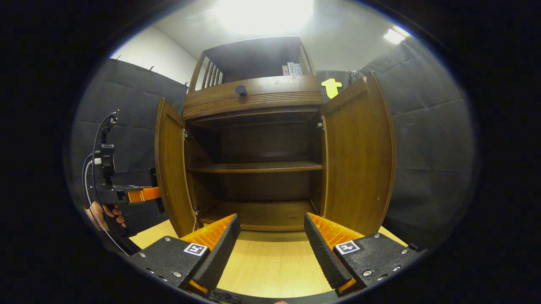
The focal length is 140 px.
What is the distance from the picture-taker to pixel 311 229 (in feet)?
0.368

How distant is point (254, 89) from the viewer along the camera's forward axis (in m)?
0.443

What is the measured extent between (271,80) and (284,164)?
0.390m

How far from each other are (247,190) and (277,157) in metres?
0.323

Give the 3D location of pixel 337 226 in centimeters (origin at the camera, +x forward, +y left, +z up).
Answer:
(10.1, -6.2, -7.6)

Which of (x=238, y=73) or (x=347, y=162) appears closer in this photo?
(x=347, y=162)

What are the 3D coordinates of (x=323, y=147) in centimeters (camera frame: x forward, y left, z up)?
(45.1, -18.5, 2.9)

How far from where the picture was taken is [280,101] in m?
0.439

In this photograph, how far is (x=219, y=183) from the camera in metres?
0.809

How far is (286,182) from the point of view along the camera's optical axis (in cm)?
84.9

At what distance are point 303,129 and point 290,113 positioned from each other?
335 millimetres

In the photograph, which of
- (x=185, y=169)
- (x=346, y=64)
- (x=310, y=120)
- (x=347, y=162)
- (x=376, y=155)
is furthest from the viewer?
(x=346, y=64)

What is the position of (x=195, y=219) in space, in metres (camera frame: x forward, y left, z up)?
(0.449, 0.321, -0.307)

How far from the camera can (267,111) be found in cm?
45.2

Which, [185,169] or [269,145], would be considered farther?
[269,145]

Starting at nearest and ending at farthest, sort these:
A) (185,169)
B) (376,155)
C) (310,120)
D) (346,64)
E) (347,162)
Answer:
(376,155)
(347,162)
(185,169)
(310,120)
(346,64)

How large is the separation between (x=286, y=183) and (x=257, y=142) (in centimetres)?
34.7

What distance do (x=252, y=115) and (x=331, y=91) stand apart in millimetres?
1145

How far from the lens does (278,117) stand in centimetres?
56.7

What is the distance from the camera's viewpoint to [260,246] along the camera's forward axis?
1.564ft

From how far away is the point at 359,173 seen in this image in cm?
25.2

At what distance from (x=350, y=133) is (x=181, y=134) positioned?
0.547 m

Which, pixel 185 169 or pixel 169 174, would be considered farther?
pixel 185 169
